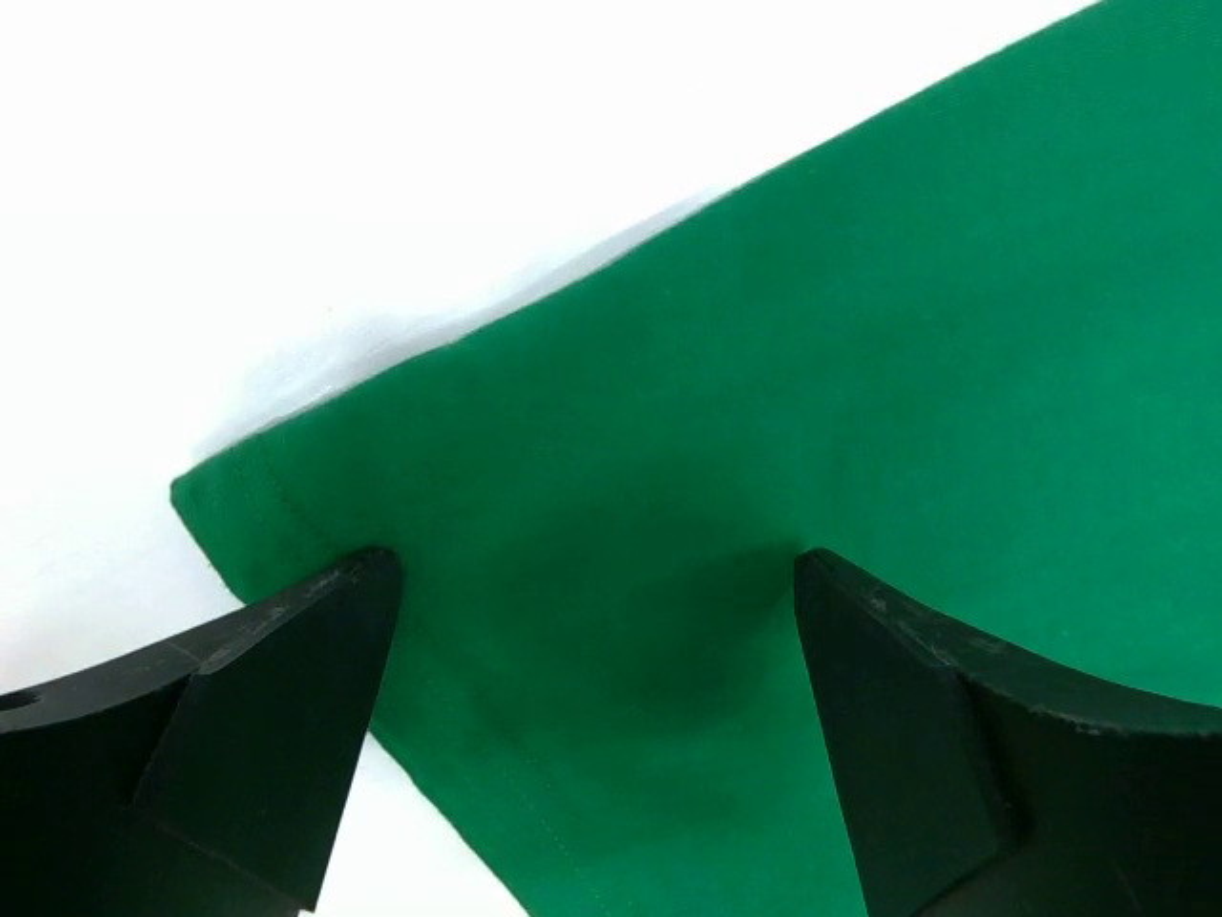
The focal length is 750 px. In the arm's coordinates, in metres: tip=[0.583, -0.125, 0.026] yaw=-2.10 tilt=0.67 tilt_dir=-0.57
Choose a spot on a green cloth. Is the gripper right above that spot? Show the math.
Green cloth: at (927, 354)
Spot straight below the gripper: (587, 548)
Gap right in the image ≈ 0.066 m
Gap up in the image ≈ 0.038 m
Image right, in the arm's axes = (cos(yaw), sin(yaw)) = (cos(-2.10), sin(-2.10)) = (-0.505, -0.863)
Image up, in the arm's axes = (-sin(yaw), cos(yaw)) = (0.863, -0.505)
Move = gap right × image right + gap up × image up = 0.066 × (-0.505, -0.863) + 0.038 × (0.863, -0.505) = (-0.001, -0.076) m
Goal = tip + move = (0.583, -0.125) + (-0.001, -0.076) = (0.582, -0.201) m
Length of the move = √((-0.001)² + (-0.076)²) = 0.076 m
Lined up (within 0.02 m)? 0.076 ≥ 0.02, so no
